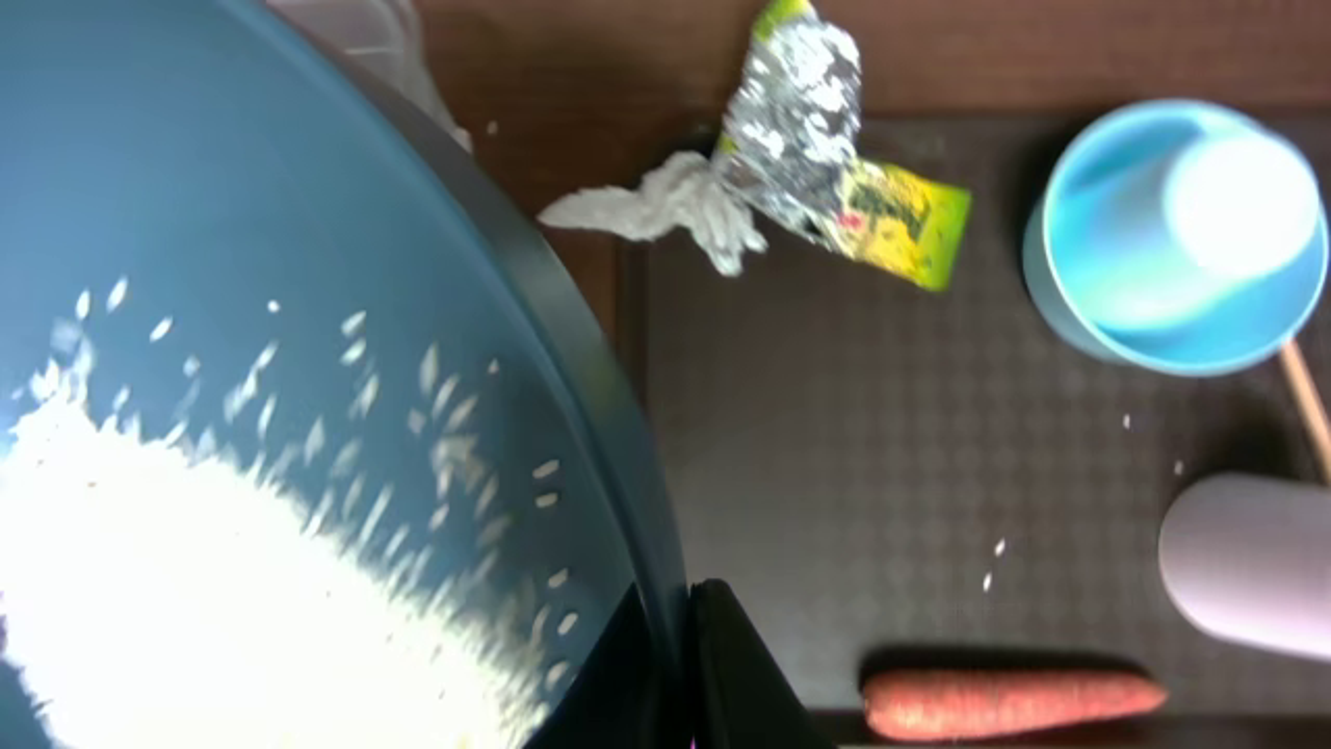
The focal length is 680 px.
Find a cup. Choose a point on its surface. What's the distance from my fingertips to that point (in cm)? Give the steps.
Where the fingertips would meet: pixel (663, 615), depth: about 9.5 cm
Cup: pixel (1194, 221), depth: about 25.1 cm
Forward = object depth - fingertip depth = 25.1 - 9.5 = 15.6 cm
Right of the fingertips: about 19.8 cm
Down from the fingertips: about -9.2 cm
Total distance = sqrt(forward^2 + right^2 + down^2) = sqrt(15.6^2 + 19.8^2 + (-9.2)^2) = 26.8 cm
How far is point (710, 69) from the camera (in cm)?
35.9
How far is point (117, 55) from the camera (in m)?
0.105
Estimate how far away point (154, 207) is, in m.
0.116
